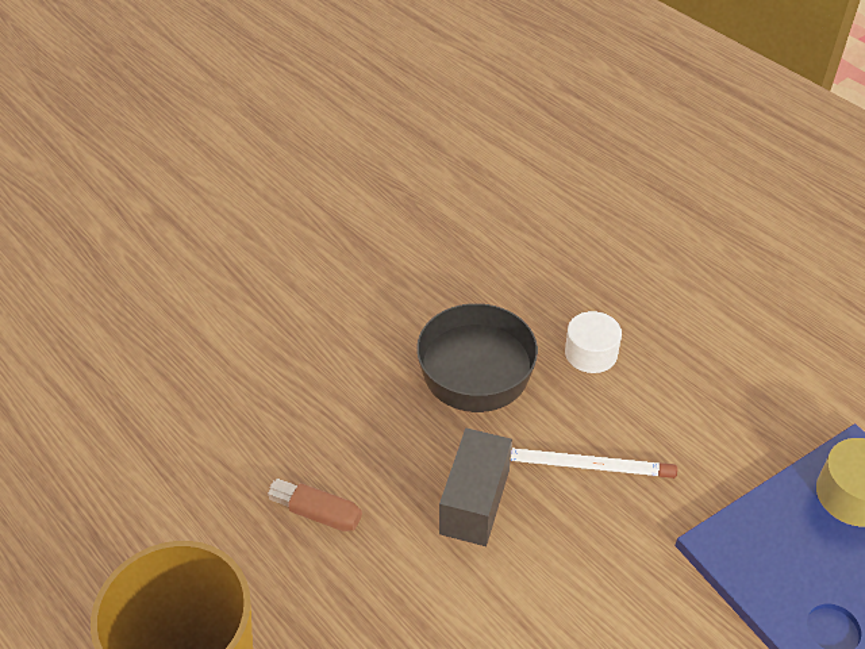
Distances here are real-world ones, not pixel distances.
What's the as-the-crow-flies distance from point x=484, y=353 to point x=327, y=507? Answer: about 156 millimetres
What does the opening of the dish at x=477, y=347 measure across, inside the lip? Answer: about 76 millimetres
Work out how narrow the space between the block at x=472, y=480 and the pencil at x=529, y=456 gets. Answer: about 5 millimetres
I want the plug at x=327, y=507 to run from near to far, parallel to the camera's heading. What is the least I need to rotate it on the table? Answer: about 67 deg
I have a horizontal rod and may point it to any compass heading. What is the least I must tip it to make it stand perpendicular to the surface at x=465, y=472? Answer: about 90 deg
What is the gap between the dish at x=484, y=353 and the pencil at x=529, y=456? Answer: about 32 millimetres
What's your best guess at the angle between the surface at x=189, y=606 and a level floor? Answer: about 84 deg
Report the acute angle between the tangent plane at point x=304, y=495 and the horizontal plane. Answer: about 0 deg
